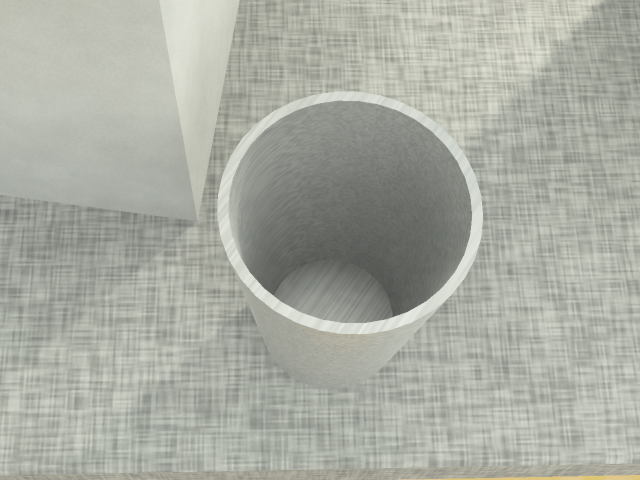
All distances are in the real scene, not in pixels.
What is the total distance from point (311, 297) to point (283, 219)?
0.146ft

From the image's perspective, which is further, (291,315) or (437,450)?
(437,450)

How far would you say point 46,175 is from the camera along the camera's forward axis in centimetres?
35.4

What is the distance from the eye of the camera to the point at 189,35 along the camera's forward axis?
0.986 ft

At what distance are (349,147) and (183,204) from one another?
0.278ft

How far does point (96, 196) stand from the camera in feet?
1.20

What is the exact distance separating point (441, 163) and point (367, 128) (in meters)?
0.03

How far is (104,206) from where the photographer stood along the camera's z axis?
1.225ft

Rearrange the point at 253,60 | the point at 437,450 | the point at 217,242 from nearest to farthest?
the point at 437,450
the point at 217,242
the point at 253,60

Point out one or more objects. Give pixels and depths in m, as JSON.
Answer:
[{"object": "cup", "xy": [347, 230], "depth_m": 0.347}]

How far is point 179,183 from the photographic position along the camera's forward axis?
34.6 centimetres

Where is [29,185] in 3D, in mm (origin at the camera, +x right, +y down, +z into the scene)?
(-106, -20, 364)

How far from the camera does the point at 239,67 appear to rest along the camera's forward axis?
0.40 m

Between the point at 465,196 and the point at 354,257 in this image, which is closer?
the point at 465,196

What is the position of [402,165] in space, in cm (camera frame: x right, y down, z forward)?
(2.5, -2.3, 30.2)

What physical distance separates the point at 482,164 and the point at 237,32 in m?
0.11

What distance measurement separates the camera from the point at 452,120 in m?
0.40

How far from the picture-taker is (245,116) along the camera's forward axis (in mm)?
393
